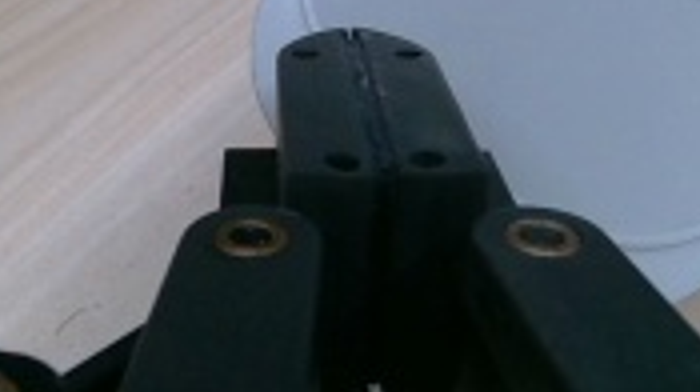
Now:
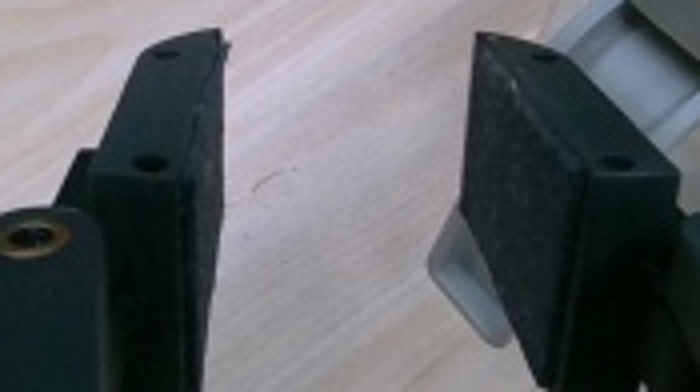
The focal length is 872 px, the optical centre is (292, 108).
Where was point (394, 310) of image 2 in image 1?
out of view
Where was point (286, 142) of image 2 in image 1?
[88, 276]
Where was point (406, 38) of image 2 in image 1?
[203, 148]
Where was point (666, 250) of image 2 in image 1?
on the gripper
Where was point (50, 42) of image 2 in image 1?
out of view
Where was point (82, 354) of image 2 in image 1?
on the gripper
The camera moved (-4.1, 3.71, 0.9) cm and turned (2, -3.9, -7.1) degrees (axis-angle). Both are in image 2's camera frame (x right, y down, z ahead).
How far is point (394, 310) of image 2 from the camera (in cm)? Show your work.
In image 1: out of view, so can't triangulate
Depth by eye ≈ 19.2 cm
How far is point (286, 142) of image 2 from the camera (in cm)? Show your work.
In image 1: (88, 276)
Lens distortion: small
Without the rotation = (88, 276) rotated by (-2, 3.9, 7.1) degrees = (128, 282)
Disparity in x = 128 − 286 = -158 px
Pixels from centre = 128 − 292 = -164 px
Depth = (focal length × move right − pixels from centre × move ahead) / disparity = (872 × (-4.1) − (-164) × 0.9) / (-158) = (-3575.2 − (-147.6)) / (-158) = -3427.6 / (-158) = 21.7 cm
